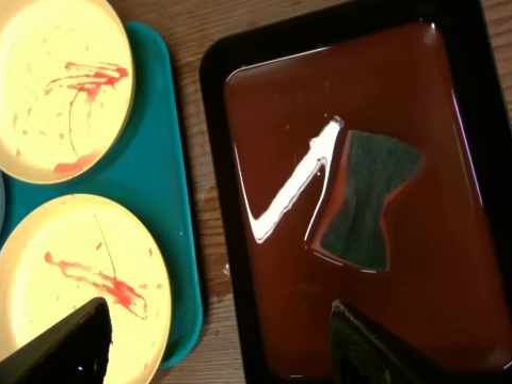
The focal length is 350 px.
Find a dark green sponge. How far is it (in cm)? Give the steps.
Location: (369, 197)
Endpoints: (347, 262), (388, 137)
Span in pixels = sqrt((388 - 347)^2 + (262 - 137)^2) = 132 px
Real span: about 8.8 cm
Distance = focal length * real span / span in pixels = 350 * 8.8 / 132 = 23.3 cm
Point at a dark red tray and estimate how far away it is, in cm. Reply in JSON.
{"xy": [477, 213], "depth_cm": 23.3}
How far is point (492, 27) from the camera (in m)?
0.24
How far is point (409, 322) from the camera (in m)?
0.24
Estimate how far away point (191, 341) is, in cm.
26.9
